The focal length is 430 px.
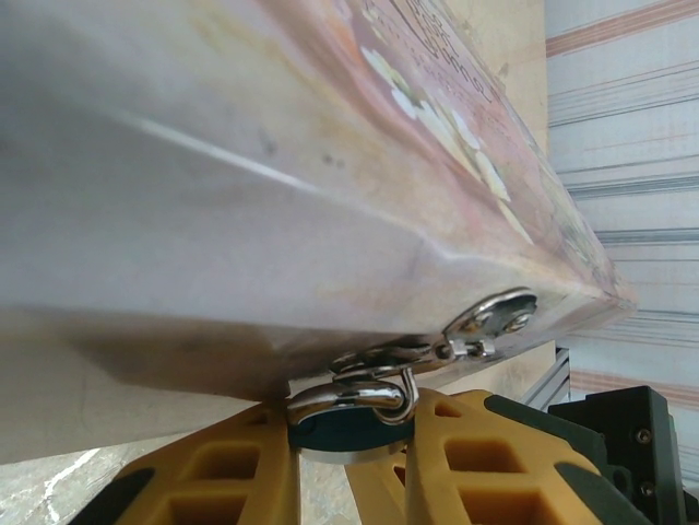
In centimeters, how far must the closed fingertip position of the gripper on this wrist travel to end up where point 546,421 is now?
6.8

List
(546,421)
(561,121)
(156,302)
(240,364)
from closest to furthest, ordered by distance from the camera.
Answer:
(156,302), (240,364), (546,421), (561,121)

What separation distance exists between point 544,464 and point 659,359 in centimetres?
69.7

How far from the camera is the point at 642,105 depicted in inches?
23.00

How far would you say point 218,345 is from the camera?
6.5cm

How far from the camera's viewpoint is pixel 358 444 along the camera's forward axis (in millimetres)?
78

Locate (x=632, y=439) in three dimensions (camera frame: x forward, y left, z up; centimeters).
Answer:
(13.6, -9.3, -5.8)

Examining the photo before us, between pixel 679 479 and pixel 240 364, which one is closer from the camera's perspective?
pixel 240 364

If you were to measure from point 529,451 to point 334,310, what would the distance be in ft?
0.12

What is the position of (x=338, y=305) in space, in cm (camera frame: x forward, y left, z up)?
(6.3, 0.1, -0.7)

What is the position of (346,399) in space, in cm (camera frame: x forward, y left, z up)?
(7.6, 0.0, -2.5)

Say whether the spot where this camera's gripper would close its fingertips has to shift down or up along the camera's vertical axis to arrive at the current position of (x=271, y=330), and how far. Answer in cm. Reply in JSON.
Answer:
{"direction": "up", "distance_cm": 2.3}

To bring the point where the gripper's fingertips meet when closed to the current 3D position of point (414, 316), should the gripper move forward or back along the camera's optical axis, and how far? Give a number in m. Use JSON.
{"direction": "back", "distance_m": 0.020}

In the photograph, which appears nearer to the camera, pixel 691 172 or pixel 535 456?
pixel 535 456

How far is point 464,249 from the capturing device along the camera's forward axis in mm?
63

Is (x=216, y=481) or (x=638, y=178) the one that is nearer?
(x=216, y=481)

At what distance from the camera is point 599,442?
0.414 feet

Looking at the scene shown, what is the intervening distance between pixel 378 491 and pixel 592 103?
27.06 inches

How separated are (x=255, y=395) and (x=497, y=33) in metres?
0.50

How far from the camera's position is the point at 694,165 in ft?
1.82

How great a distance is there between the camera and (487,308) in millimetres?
79

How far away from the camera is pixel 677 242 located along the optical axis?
1.889 feet

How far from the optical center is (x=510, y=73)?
490 mm

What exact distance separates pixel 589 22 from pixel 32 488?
78.3 cm

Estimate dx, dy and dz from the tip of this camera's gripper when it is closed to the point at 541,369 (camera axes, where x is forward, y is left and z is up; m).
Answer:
(0.486, -0.268, -0.115)

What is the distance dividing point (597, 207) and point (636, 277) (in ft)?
0.38

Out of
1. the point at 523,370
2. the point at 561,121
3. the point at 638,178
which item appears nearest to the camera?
the point at 523,370
